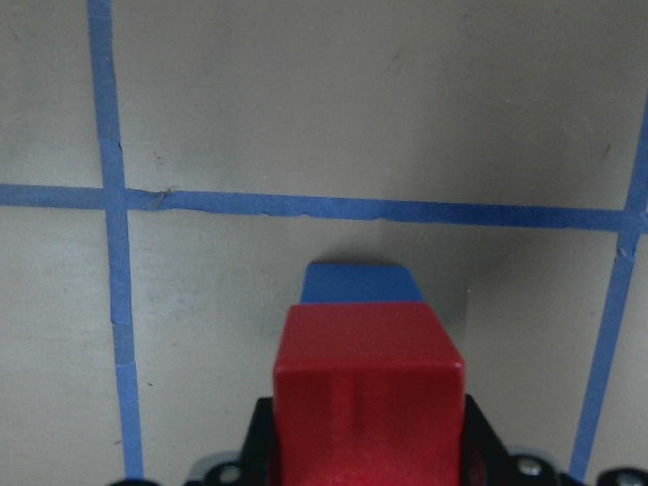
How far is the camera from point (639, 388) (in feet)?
0.805

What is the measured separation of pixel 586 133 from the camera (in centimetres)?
21.3

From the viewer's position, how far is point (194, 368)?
24.5 centimetres

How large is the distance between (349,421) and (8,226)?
0.624ft

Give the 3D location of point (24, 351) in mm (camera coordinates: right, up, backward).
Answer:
(-150, -55, -244)

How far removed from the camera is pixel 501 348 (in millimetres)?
241

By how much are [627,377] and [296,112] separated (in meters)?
0.209

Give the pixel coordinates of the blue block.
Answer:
(362, 282)

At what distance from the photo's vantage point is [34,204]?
224 mm

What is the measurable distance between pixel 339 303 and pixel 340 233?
0.185 ft

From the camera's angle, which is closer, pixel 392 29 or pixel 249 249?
pixel 392 29

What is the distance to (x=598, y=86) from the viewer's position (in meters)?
0.208

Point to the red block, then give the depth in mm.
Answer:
(366, 399), 129 mm

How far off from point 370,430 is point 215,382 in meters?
0.137

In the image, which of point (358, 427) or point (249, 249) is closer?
point (358, 427)

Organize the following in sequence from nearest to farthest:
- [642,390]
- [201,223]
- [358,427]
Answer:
[358,427]
[201,223]
[642,390]

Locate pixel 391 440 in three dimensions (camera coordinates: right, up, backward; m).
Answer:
(0.018, -0.053, -0.130)

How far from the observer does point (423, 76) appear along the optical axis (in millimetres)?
208

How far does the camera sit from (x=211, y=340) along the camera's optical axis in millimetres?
241
